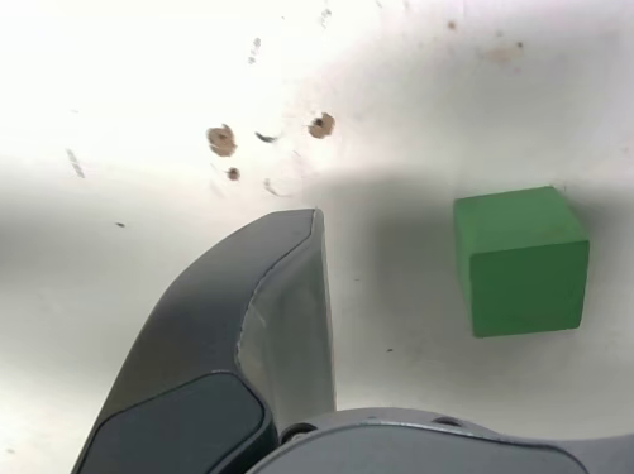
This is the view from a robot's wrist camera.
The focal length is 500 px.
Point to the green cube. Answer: (x=522, y=261)
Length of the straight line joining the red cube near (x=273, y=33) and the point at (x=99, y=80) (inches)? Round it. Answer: no red cube in view
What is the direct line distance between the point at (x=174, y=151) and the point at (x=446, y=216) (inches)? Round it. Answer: 4 inches
